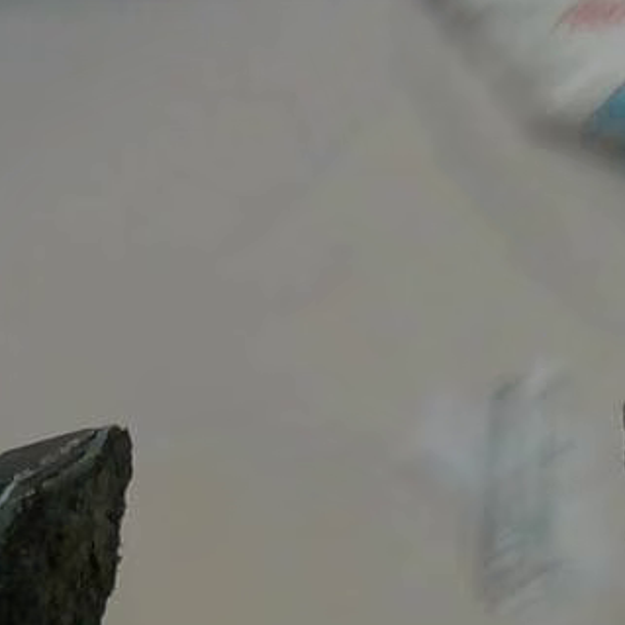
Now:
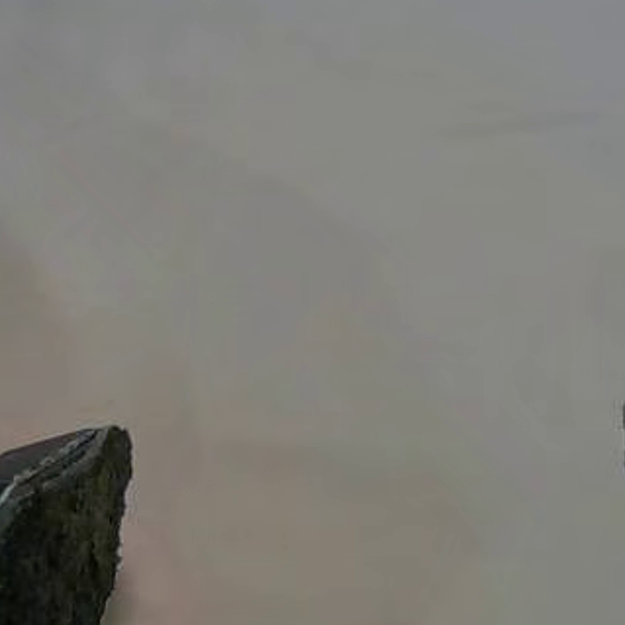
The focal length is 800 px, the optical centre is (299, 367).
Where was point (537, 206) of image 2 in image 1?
[207, 483]
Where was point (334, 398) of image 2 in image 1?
out of view
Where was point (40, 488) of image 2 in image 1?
on the gripper
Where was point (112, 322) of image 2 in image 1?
out of view
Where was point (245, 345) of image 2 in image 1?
out of view
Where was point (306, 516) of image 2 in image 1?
out of view
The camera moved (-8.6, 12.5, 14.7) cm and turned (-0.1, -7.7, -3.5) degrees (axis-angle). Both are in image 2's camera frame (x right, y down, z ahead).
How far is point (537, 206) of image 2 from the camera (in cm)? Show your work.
Same point in image 1: (207, 483)
Lens distortion: small
Without the rotation = (207, 483) rotated by (0.1, 7.7, 3.5) degrees = (308, 478)
Shift in y = 478 - 206 = 272 px
Pixels from centre = 478 - 367 = 111 px
Depth = (focal length * move down - pixels from centre * move ahead) / shift = (800 * 12.5 - 111 * 14.7) / 272 = (10000 - 1631.7) / 272 = 8368.3 / 272 = 30.8 cm
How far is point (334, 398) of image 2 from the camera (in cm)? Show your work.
Same point in image 1: out of view, so can't triangulate
Depth by eye: about 25.8 cm
